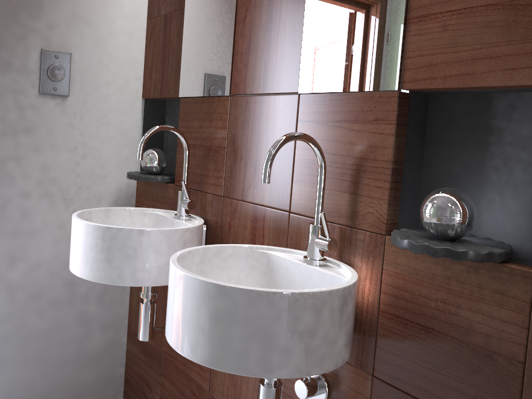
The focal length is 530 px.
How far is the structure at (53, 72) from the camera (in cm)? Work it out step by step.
Edge pixels: (56, 50), (53, 95)
Real span ~ 16.4 cm
Apparent span = sqrt((56 - 53)**2 + (95 - 50)**2) = 45 px
Distance from the camera = focal length * real span / apparent span = 530 * 16.4 / 45 = 193.2 cm
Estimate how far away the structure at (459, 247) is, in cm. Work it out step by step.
Edge pixels: (391, 241), (512, 251)
Real span ~ 24.1 cm
Apparent span = sqrt((512 - 391)**2 + (251 - 241)**2) = 121 px
Distance from the camera = focal length * real span / apparent span = 530 * 24.1 / 121 = 105.6 cm
